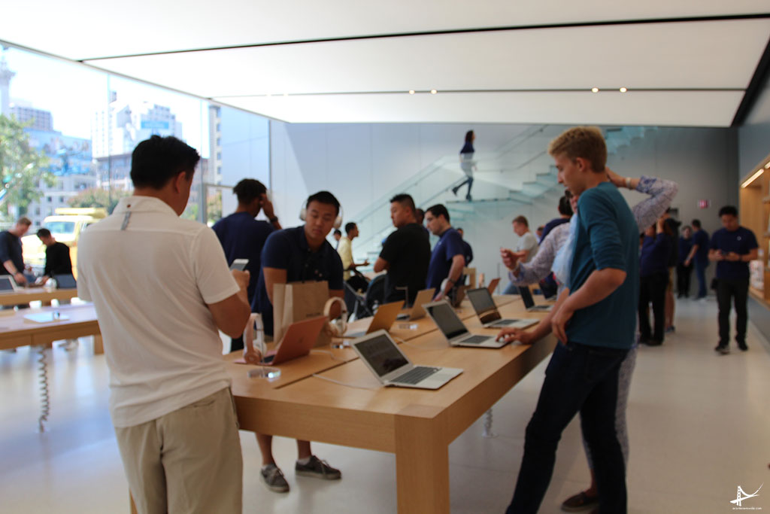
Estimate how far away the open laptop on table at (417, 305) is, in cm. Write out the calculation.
Edges: (434, 288), (405, 320)
Actual size ≈ 25.8 cm
Apparent size = √((434 − 405)² + (320 − 288)²) = 43 px
Focal length ≈ 560 px
Depth = focal length × actual size / apparent size = 560 × 25.8 / 43 = 336.0 cm
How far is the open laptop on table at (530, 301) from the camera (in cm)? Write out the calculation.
Edges: (518, 287), (546, 311)
Actual size ≈ 27.1 cm
Apparent size = √((546 − 518)² + (311 − 287)²) = 37 px
Depth = focal length × actual size / apparent size = 560 × 27.1 / 37 = 410.2 cm
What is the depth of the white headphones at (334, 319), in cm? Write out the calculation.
Edges: (332, 297), (340, 337)
Actual size ≈ 19.3 cm
Apparent size = √((340 − 332)² + (337 − 297)²) = 41 px
Depth = focal length × actual size / apparent size = 560 × 19.3 / 41 = 263.6 cm
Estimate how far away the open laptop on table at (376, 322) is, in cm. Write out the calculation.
Edges: (344, 337), (403, 302)
Actual size ≈ 33.5 cm
Apparent size = √((403 − 344)² + (337 − 302)²) = 69 px
Depth = focal length × actual size / apparent size = 560 × 33.5 / 69 = 271.9 cm
